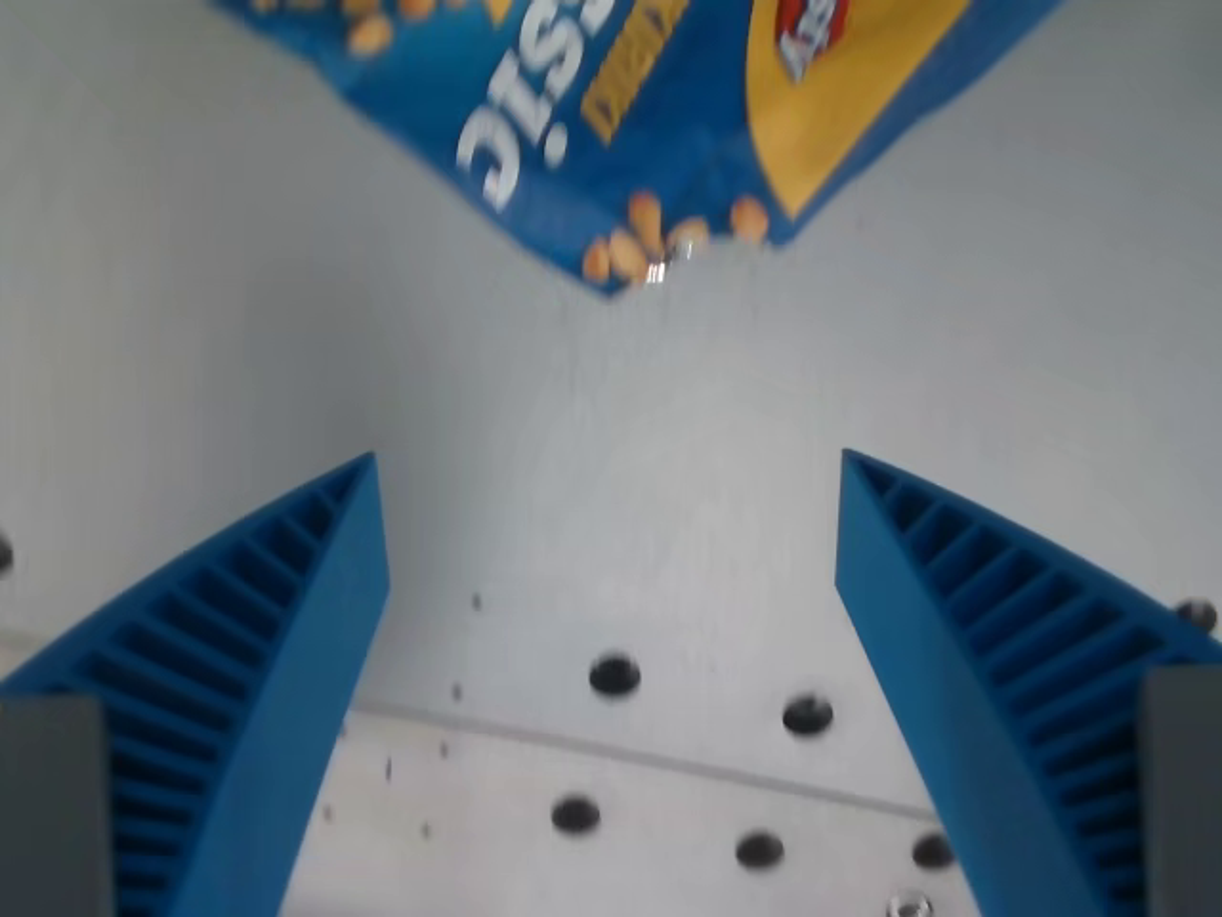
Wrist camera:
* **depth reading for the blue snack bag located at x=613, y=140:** 30.4 cm
